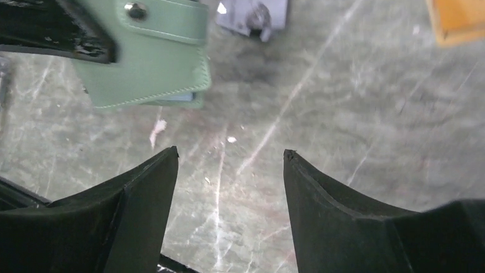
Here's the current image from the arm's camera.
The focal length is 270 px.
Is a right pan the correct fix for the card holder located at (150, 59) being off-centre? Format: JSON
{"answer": "no"}
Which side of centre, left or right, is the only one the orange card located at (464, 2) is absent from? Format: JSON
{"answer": "left"}
